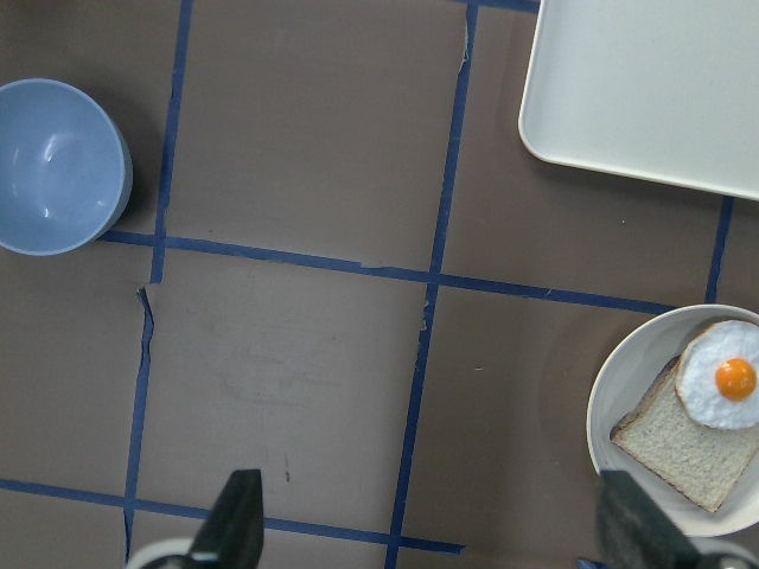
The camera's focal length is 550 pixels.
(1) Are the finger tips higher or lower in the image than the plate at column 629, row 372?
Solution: Lower
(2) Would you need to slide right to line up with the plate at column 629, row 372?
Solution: Yep
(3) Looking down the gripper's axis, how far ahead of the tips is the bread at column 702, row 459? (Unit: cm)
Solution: 29.8 cm
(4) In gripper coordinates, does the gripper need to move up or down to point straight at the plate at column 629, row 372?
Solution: Down
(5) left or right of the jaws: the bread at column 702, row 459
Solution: Right
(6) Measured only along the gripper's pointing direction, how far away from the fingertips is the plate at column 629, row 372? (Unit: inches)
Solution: 12.2 in
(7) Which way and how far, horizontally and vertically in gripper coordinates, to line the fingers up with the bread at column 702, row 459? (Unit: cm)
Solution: Right: 25.8 cm / down: 12.4 cm
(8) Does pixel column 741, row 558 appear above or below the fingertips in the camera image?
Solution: Below
